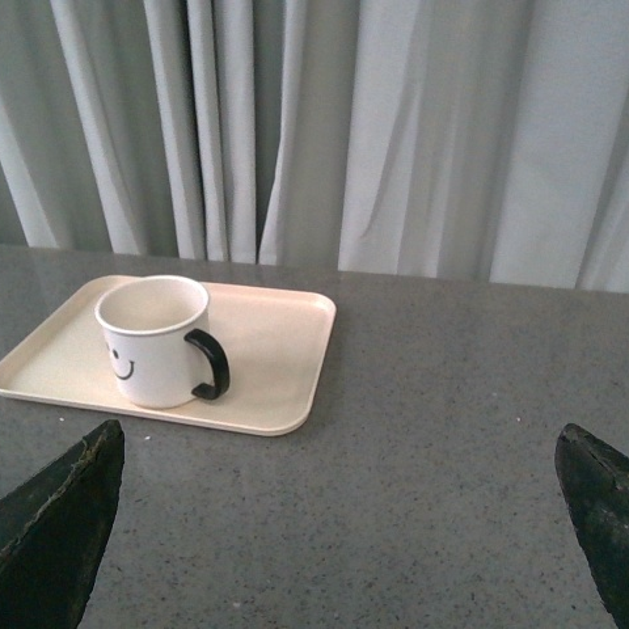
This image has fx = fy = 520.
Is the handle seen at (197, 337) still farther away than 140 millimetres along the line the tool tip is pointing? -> Yes.
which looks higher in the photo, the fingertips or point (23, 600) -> The fingertips.
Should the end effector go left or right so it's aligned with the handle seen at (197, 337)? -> Left.
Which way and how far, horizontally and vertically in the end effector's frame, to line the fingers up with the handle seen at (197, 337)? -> Left: 89 millimetres, down: 151 millimetres.
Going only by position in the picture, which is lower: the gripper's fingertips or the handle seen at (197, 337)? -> The gripper's fingertips.
